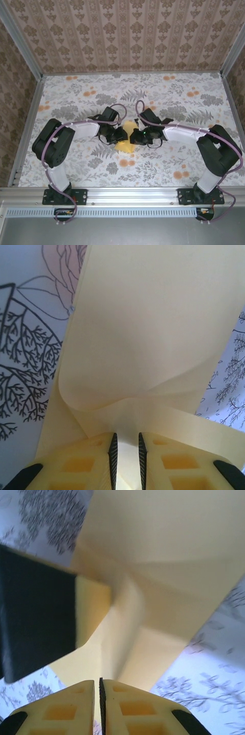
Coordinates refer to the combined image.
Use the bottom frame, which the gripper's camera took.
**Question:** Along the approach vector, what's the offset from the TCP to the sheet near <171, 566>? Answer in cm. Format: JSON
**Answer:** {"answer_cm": 3.6}

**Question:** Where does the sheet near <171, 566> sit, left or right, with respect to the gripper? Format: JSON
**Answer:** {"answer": "right"}

